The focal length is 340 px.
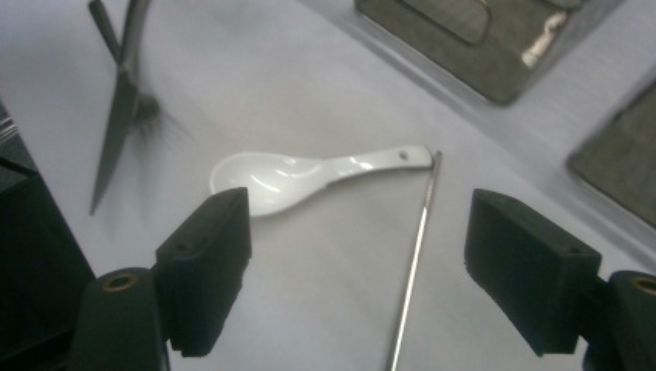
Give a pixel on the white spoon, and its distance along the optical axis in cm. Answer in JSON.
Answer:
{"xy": [310, 173], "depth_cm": 20.9}

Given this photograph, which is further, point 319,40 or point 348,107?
point 319,40

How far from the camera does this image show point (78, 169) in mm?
233

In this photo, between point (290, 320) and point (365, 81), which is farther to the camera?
point (365, 81)

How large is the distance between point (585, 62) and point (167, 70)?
0.312m

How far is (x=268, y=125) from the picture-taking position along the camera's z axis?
0.236 m

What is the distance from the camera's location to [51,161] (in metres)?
0.237

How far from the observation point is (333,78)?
9.81 inches

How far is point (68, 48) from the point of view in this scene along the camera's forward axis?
284 mm

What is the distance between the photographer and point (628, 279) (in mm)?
63

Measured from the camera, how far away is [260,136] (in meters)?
0.233

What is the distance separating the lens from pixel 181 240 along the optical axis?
0.072 metres

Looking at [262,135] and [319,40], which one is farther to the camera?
[319,40]

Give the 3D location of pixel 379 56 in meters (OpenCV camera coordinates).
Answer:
(0.040, -0.098, 0.255)

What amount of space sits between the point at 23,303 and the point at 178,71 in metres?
0.210

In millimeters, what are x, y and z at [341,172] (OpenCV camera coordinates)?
(8, -8, 208)

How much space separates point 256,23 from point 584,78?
0.821ft

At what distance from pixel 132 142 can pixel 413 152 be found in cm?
19.6
